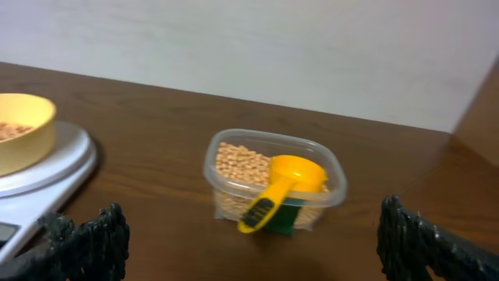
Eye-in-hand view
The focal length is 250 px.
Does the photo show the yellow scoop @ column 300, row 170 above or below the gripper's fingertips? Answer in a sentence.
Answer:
The yellow scoop @ column 300, row 170 appears above the gripper's fingertips in the photo.
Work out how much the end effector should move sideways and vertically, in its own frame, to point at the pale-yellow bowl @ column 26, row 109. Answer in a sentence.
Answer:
Aligning the claw with the pale-yellow bowl @ column 26, row 109 in gripper coordinates takes 27.7 cm left and 2.5 cm down.
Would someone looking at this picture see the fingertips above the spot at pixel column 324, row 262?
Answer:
Yes.
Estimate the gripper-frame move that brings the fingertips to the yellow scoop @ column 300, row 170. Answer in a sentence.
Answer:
Using the gripper's own axes, the move from the fingertips to the yellow scoop @ column 300, row 170 is 6.4 cm right, 9.1 cm down and 19.2 cm forward.
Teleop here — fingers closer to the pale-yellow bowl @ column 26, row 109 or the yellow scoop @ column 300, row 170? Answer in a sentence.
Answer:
Of the pale-yellow bowl and the yellow scoop @ column 300, row 170, the one with less distance to the fingertips is the yellow scoop.
